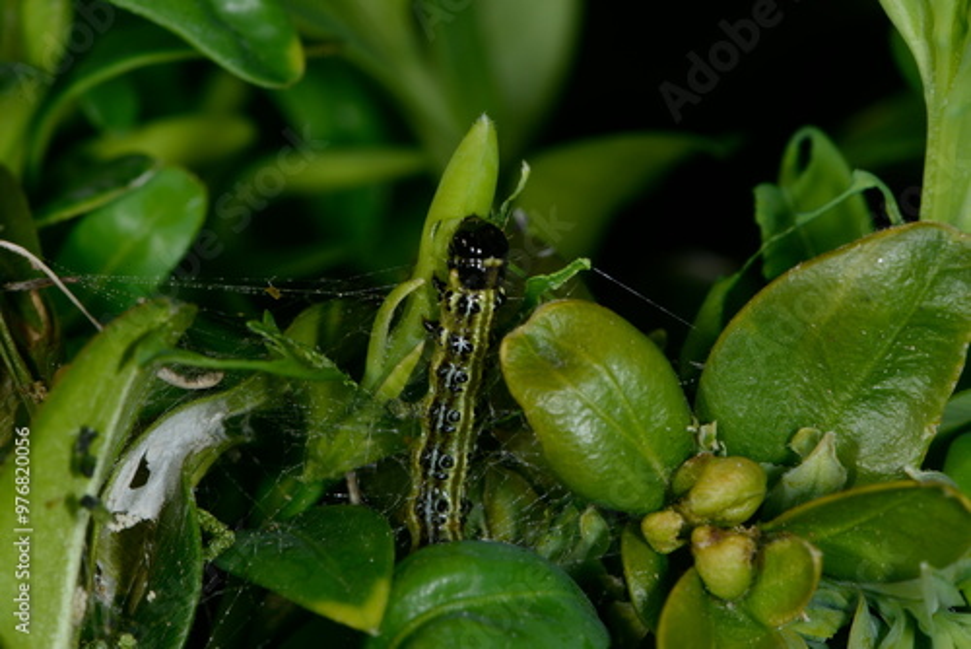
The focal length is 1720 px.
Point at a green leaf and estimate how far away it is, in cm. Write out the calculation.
Position in the image: (435, 238)
Endpoints: (373, 389), (492, 123)
Apparent size = √((492 - 373)² + (389 - 123)²) = 291 px
Real size ≈ 1.5 cm
Depth = focal length · real size / apparent size = 1720 · 1.5 / 291 = 8.9 cm
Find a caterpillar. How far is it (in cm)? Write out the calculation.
Position in the image: (457, 379)
Endpoints: (430, 543), (480, 220)
Apparent size = √((480 - 430)² + (543 - 220)²) = 327 px
Real size ≈ 1.8 cm
Depth = focal length · real size / apparent size = 1720 · 1.8 / 327 = 9.5 cm
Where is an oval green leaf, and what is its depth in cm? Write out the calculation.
Position in the image: (599, 403)
Endpoints: (538, 309), (663, 500)
Apparent size = √((663 - 538)² + (500 - 309)²) = 228 px
Real size ≈ 1.1 cm
Depth = focal length · real size / apparent size = 1720 · 1.1 / 228 = 8.3 cm
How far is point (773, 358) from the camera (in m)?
0.087
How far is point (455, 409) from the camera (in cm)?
9.6
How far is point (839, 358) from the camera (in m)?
0.086
